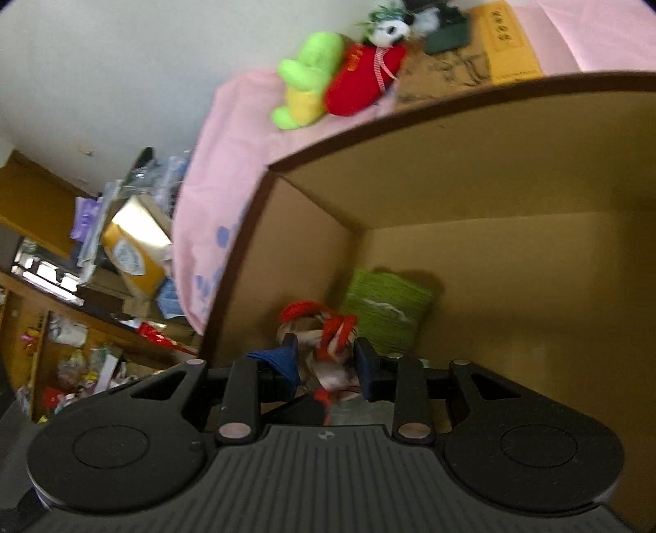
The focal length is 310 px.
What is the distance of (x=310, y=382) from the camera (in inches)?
5.44

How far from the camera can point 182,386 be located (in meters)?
0.08

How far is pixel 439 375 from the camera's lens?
93mm

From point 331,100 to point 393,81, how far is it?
90mm

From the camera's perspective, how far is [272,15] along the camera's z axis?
396 millimetres

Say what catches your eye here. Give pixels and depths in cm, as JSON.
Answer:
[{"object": "red plush", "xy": [363, 82], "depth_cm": 35.0}, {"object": "open cardboard box", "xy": [512, 135], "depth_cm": 13.0}, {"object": "green-yellow plush", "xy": [309, 78], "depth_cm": 36.8}, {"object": "panda plush", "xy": [389, 28], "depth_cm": 30.3}]

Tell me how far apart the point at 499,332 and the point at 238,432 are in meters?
0.17

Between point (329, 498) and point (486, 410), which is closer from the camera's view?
point (329, 498)

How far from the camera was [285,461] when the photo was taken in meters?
0.05

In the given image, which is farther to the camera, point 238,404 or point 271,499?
point 238,404

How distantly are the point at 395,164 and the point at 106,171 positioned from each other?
1.49 m

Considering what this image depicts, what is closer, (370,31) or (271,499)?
(271,499)

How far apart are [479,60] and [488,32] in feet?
0.23

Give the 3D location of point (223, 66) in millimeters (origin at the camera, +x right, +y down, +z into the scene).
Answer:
(-226, -442, 530)

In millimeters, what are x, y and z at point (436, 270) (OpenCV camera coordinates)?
(79, 1, 215)

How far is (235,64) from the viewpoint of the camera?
1.724ft

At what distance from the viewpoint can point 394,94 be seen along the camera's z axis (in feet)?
1.12

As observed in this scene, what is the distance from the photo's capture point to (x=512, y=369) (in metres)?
0.15
